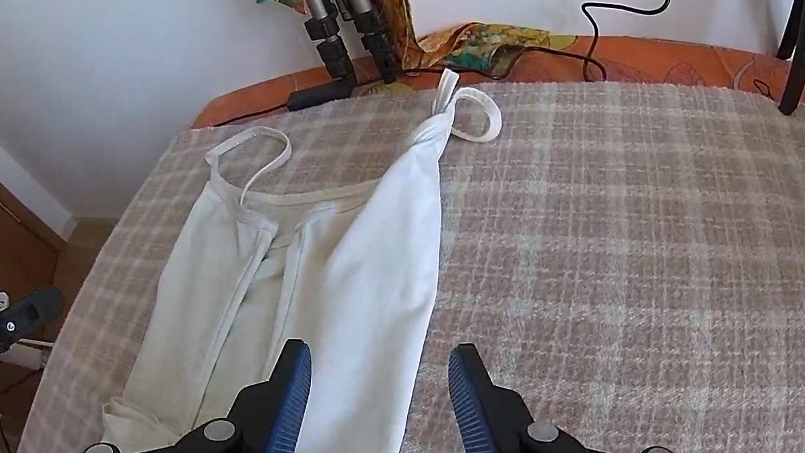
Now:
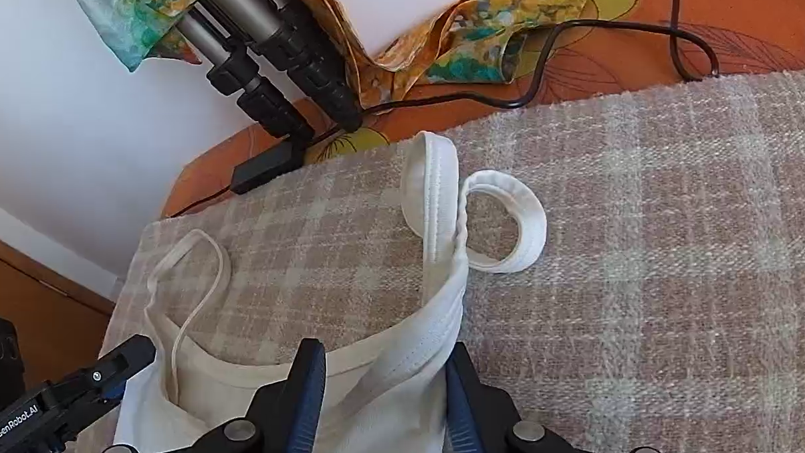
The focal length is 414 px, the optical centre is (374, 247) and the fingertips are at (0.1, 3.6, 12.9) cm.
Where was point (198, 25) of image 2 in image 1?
out of view
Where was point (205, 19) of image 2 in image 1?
out of view
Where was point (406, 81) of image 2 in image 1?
[430, 60]
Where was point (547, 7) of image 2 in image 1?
[521, 37]
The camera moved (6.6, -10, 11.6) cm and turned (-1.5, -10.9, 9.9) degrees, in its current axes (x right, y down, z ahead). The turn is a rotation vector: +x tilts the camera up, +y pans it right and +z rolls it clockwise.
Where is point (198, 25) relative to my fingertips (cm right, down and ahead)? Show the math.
In image 1: out of view, so can't triangulate
Depth by eye ≈ 18.9 cm
Right of the camera ≈ -9.7 cm
Down from the camera ≈ -12.2 cm
Offset = (right, down, depth) − fingertips = (-9.7, -12.2, 18.9) − (0.1, 3.6, 12.9) = (-9.8, -15.8, 6.0) cm
Is that point where the fingertips would close? no
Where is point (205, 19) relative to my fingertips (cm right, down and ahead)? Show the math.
In image 1: out of view, so can't triangulate
Depth by eye ≈ 18.7 cm
Right of the camera ≈ -9.2 cm
Down from the camera ≈ -12.4 cm
Offset = (right, down, depth) − fingertips = (-9.2, -12.4, 18.7) − (0.1, 3.6, 12.9) = (-9.3, -16.0, 5.8) cm
Is that point where the fingertips would close? no
